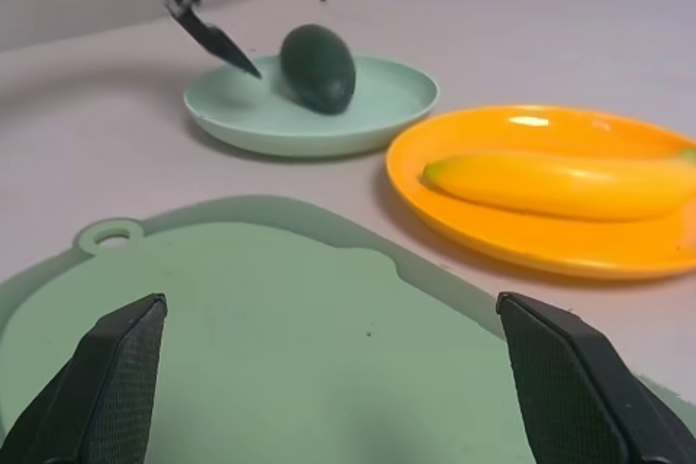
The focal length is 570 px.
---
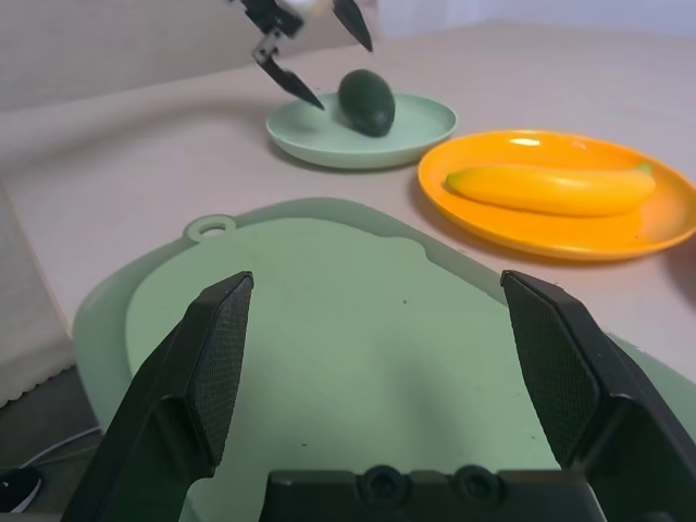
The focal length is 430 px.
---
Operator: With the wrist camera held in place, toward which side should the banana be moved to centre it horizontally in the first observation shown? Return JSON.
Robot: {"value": "left"}
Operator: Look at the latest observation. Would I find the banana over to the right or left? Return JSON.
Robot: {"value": "right"}
